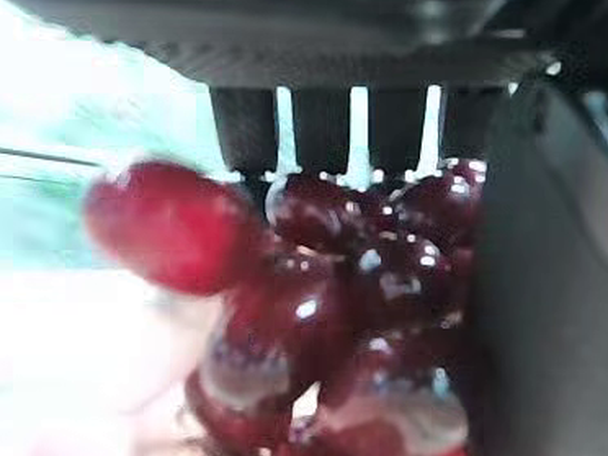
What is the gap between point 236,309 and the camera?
0.296 feet

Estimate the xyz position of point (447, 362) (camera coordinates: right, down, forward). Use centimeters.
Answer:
(2.2, 2.0, 7.4)

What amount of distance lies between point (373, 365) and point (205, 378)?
0.032 m

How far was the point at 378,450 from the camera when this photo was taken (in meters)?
0.078

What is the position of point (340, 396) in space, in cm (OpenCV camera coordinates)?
(0.6, 2.7, 7.9)

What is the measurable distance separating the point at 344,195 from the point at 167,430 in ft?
0.229

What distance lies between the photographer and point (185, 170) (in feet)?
0.296

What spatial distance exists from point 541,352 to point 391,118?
3.40 inches

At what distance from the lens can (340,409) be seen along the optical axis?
0.079 metres

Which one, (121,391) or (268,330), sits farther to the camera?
(121,391)

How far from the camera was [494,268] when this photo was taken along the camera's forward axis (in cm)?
6.6

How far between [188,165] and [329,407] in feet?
0.159

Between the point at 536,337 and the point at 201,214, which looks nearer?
the point at 536,337

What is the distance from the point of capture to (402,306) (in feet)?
0.269

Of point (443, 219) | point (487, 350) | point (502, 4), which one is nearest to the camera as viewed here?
point (502, 4)

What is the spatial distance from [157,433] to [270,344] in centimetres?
5.7

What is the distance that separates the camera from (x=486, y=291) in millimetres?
69

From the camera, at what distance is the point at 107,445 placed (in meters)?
0.131

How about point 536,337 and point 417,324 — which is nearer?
point 536,337

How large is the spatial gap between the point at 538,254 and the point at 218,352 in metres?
0.056

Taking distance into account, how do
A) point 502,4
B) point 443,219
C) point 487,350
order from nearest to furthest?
1. point 502,4
2. point 487,350
3. point 443,219

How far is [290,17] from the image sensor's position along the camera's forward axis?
53 millimetres

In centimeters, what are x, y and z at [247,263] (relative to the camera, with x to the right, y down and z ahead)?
(-1.0, 0.7, 9.3)
